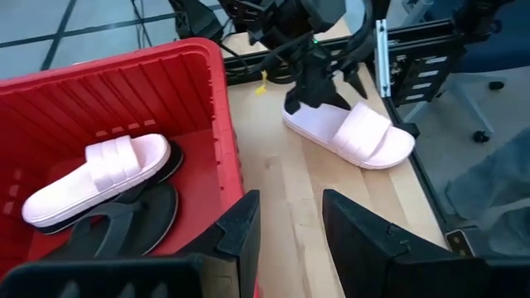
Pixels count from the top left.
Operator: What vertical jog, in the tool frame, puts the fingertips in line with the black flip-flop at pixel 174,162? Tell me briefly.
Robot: Go 137 mm down.
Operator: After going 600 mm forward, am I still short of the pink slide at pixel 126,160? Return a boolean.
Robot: False
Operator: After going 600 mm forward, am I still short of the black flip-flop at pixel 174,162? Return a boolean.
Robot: False
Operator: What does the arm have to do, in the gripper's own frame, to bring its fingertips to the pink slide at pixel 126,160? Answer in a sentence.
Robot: Go 243 mm to the left, 107 mm down and 310 mm forward.
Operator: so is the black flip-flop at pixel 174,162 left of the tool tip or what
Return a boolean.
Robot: True
